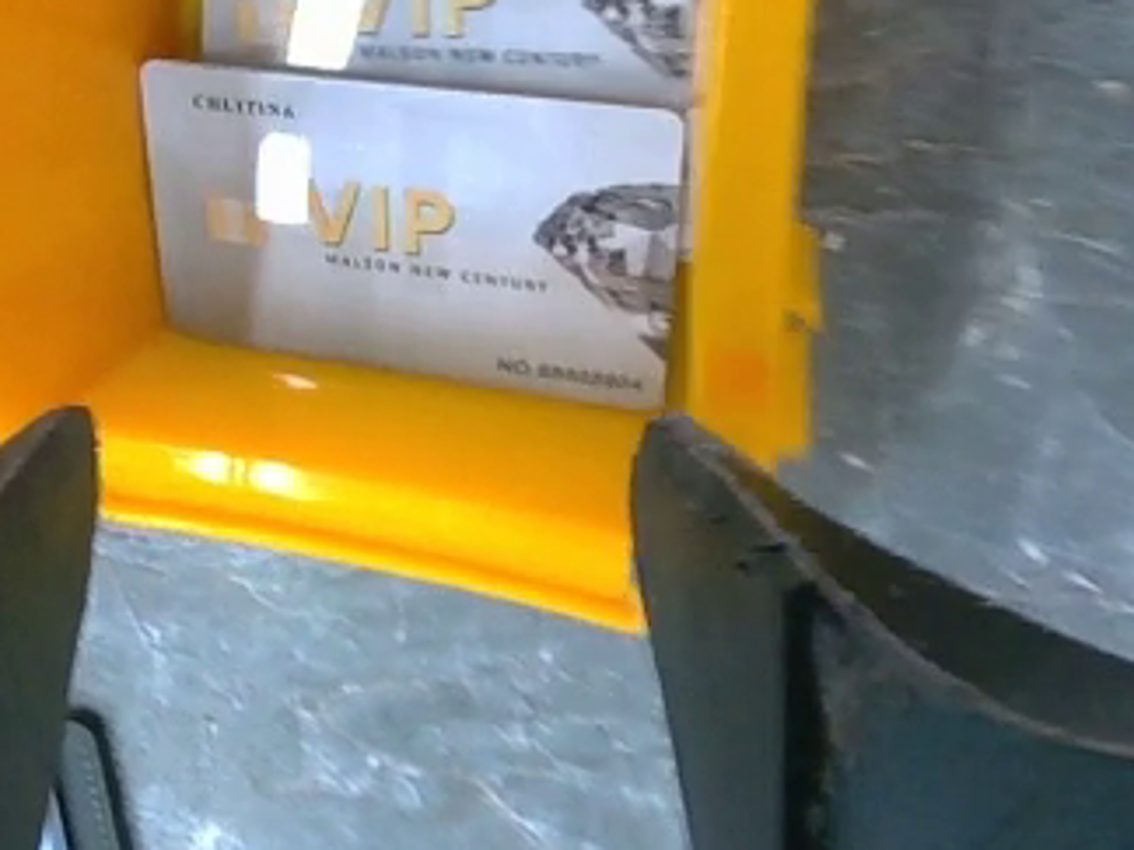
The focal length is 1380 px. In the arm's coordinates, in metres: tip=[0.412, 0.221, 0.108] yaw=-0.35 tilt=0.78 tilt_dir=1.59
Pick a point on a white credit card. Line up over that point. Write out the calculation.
White credit card: at (435, 232)
Where the gripper would land: (529, 309)
Error right in the image: about -0.015 m
Error up in the image: about 0.013 m
Image right, in the arm's axes = (cos(yaw), sin(yaw)) = (cos(-0.35), sin(-0.35)) = (0.939, -0.343)
Image up, in the arm's axes = (-sin(yaw), cos(yaw)) = (0.343, 0.939)
Move = error right * image right + error up * image up = -0.015 * (0.939, -0.343) + 0.013 * (0.343, 0.939) = (-0.010, 0.017) m
Goal = tip + move = (0.412, 0.221) + (-0.010, 0.017) = (0.402, 0.238) m
Length of the move = sqrt((-0.010)^2 + 0.017^2) = 0.01972 m
Lined up already (within 0.02 m)? 0.01972 < 0.02, so yes
